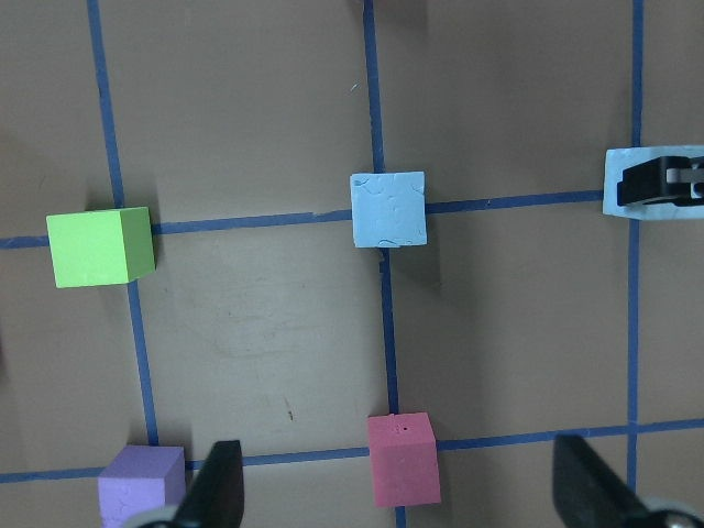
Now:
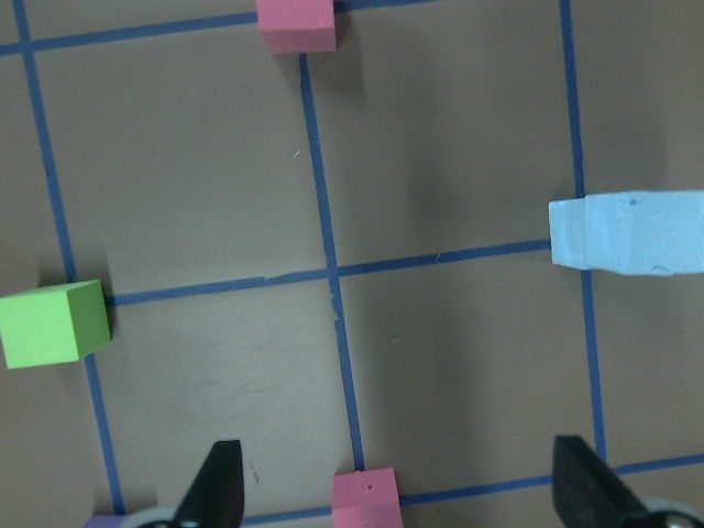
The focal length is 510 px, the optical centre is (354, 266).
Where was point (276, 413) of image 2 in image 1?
[316, 351]
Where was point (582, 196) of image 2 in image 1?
[638, 145]
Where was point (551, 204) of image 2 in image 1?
[609, 151]
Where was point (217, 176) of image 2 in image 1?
[270, 107]
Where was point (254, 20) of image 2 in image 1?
out of view
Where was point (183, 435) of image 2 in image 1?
[221, 368]
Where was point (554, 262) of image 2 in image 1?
[606, 212]
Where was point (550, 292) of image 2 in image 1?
[599, 244]
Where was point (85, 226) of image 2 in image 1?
[134, 151]
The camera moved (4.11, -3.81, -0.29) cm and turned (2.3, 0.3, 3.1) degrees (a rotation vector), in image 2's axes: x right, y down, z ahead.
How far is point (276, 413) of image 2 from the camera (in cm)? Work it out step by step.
In image 1: (316, 351)
Lens distortion: small
With the camera's turn undone = (316, 351) rotated by (-2.3, -0.3, -3.1) degrees = (318, 374)
Parallax in x = 318 − 276 = 42 px
Pixels from centre = 318 − 354 = -36 px
Depth = (focal length × move right − pixels from centre × move ahead) ÷ parallax = (510 × 4.11 − (-36) × (-0.29)) ÷ 42 = (2096.1 − 10.44) ÷ 42 = 2085.66 ÷ 42 = 49.7 cm
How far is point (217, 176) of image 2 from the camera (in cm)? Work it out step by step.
In image 1: (270, 107)
Lens distortion: small
With the camera's turn undone = (270, 107) rotated by (-2.3, -0.3, -3.1) degrees = (260, 134)
Parallax in x = 260 − 217 = 43 px
Pixels from centre = 260 − 354 = -94 px
Depth = (focal length × move right − pixels from centre × move ahead) ÷ parallax = (510 × 4.11 − (-94) × (-0.29)) ÷ 43 = (2096.1 − 27.26) ÷ 43 = 2068.84 ÷ 43 = 48.1 cm
